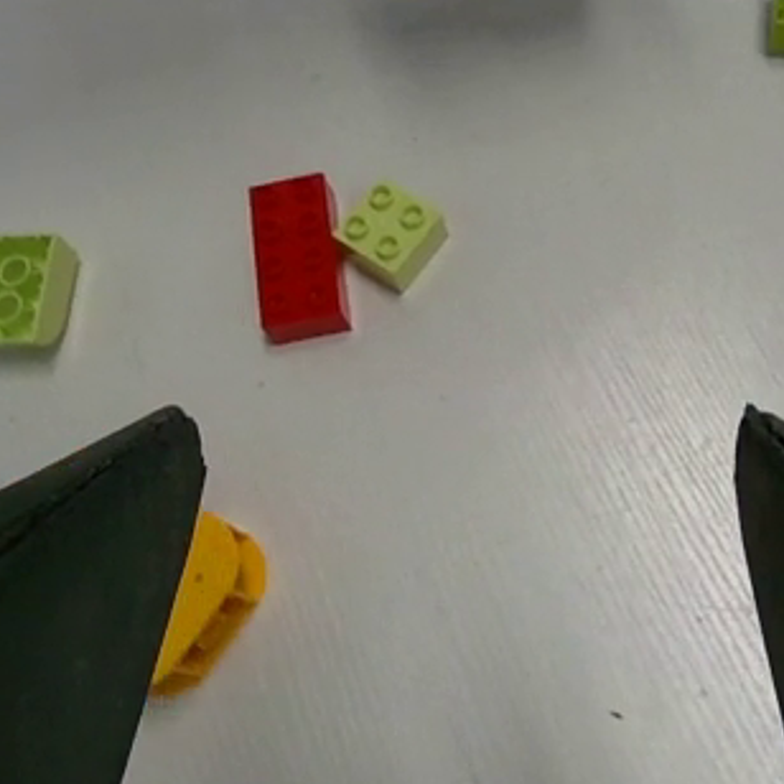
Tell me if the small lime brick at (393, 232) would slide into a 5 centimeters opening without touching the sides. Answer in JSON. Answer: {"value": true}
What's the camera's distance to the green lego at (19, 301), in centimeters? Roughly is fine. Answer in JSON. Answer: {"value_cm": 39}
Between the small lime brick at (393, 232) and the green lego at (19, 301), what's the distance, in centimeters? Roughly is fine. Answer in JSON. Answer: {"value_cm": 15}
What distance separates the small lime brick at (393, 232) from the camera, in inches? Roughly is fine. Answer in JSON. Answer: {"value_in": 15}
